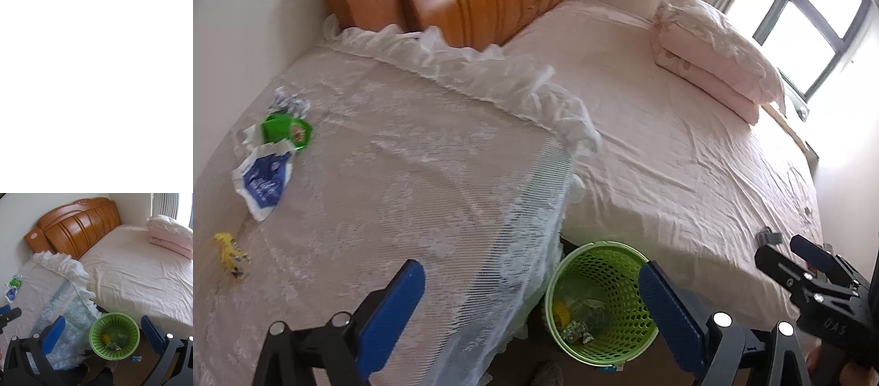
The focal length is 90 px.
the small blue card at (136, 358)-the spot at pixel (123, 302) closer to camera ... the spot at pixel (123, 302)
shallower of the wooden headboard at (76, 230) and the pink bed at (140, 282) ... the pink bed
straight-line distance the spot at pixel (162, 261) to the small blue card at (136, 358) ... 1.002 m
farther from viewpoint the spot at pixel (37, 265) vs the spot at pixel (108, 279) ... the spot at pixel (108, 279)
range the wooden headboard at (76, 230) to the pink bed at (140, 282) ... 0.721 m
